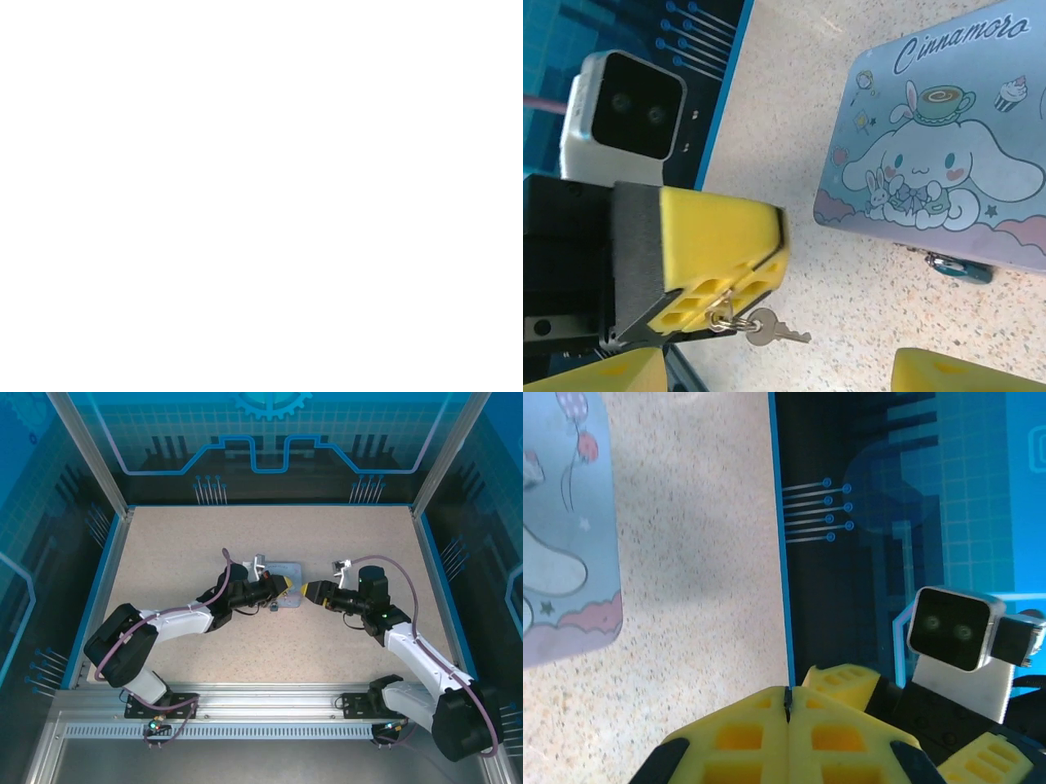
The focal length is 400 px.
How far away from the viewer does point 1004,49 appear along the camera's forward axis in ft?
0.649

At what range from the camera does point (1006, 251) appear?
17.0 cm

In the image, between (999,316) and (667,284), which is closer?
(667,284)

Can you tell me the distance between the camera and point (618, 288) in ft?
0.464

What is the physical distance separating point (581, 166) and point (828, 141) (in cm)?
30.0

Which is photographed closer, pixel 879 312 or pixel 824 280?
pixel 879 312

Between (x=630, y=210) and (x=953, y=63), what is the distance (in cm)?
18.3

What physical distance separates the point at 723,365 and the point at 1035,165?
439 millimetres

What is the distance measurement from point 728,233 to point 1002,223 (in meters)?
0.122

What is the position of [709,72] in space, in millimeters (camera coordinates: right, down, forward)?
(-153, -249, 823)

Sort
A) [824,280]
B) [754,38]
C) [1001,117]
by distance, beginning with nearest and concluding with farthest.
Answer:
[1001,117] → [824,280] → [754,38]

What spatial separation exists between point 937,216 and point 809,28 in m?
0.417

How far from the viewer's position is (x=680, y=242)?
12.3cm

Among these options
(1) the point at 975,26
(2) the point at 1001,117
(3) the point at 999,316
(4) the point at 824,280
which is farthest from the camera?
(4) the point at 824,280

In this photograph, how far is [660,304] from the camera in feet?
0.406

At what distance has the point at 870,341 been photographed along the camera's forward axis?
313mm

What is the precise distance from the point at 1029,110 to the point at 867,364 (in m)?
0.217

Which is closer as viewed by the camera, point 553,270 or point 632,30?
point 553,270

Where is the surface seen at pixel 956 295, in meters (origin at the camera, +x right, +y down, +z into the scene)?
(0.113, 0.066, 0.264)

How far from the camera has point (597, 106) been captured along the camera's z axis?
171 millimetres

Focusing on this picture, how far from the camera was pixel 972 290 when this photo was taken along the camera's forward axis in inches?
10.09

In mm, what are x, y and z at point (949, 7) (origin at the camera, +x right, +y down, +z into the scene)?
(136, -155, 343)

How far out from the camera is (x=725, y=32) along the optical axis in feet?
2.738
